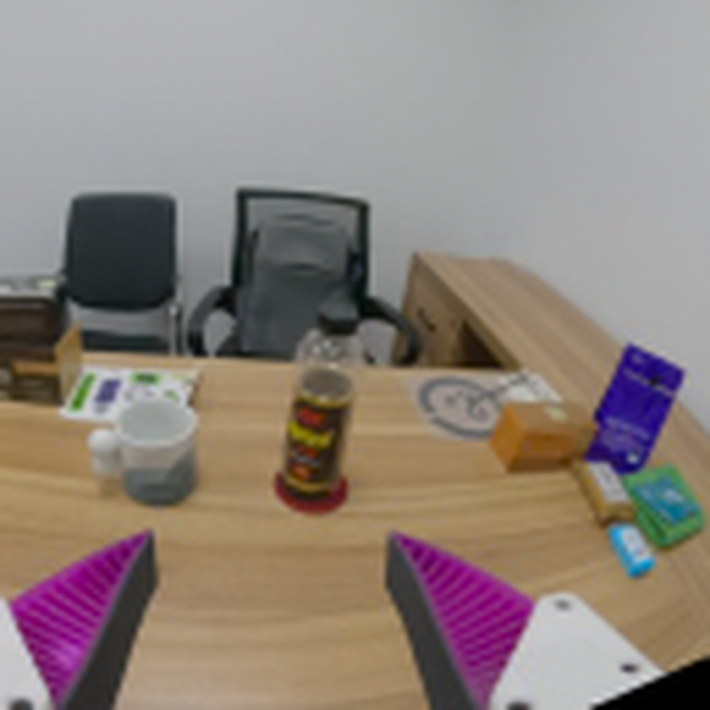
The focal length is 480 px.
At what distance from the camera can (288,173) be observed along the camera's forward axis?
1.72m

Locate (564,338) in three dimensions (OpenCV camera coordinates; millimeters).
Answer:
(545, -43, 1161)

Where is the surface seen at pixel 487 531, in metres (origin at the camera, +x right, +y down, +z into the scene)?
(0.168, 0.212, 0.548)

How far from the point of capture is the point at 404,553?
13.2 cm

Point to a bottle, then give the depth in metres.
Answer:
(316, 432), 0.480 metres

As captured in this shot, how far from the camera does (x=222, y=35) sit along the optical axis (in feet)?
4.58

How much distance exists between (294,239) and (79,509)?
1033mm

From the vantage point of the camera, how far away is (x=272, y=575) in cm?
43.9

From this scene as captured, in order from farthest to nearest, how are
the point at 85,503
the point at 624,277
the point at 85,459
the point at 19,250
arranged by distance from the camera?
the point at 19,250, the point at 624,277, the point at 85,459, the point at 85,503

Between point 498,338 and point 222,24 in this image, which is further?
point 222,24

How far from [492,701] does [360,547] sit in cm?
45.1

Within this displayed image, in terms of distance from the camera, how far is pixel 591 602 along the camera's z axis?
1.510 feet

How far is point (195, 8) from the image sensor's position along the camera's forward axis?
1.31m

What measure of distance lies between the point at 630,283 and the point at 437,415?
873mm

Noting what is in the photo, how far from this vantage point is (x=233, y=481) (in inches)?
21.34

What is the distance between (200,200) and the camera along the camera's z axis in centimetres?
168.4

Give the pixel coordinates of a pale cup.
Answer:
(151,437)

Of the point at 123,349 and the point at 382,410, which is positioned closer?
the point at 382,410

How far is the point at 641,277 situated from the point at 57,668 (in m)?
1.44
